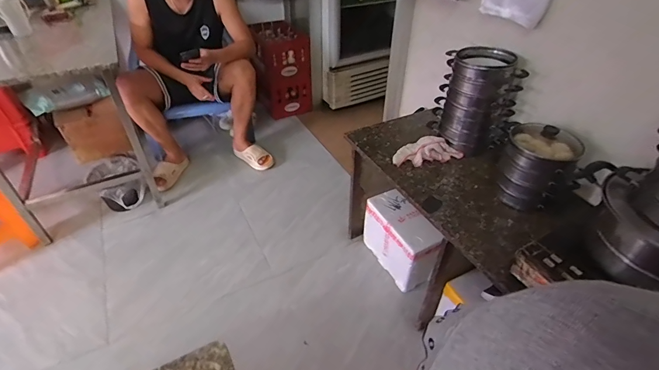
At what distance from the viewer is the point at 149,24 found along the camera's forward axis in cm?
162.8

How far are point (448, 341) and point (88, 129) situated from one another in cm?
216.8

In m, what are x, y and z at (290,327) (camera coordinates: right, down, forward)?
(-0.139, 0.503, 1.264)

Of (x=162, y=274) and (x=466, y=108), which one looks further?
(x=162, y=274)

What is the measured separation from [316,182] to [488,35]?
1.02 metres

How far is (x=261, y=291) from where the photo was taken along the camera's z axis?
1.35 m

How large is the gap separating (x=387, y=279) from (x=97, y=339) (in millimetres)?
1045

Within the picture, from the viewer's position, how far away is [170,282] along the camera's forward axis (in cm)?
139.0

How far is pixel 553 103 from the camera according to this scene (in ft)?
3.50

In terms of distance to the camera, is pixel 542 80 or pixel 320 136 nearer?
pixel 542 80

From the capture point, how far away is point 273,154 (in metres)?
2.02

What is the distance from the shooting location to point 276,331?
125.6 cm

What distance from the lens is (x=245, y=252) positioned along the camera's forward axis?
1483 millimetres

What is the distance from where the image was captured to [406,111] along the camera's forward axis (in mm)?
1563

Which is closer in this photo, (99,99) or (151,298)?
(151,298)

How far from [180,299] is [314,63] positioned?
1516mm

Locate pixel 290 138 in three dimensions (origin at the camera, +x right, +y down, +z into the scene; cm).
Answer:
(-23.6, -27.8, 214.8)

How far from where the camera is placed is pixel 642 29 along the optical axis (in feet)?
2.63

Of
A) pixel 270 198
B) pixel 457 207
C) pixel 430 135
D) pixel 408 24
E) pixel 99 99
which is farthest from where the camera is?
pixel 99 99

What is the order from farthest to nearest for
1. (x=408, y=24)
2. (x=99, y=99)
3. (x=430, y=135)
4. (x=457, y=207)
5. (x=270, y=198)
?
(x=99, y=99)
(x=270, y=198)
(x=408, y=24)
(x=430, y=135)
(x=457, y=207)

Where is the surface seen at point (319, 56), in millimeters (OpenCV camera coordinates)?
(-61, -773, 2153)

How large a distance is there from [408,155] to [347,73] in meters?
1.15

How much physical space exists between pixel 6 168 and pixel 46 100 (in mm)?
423
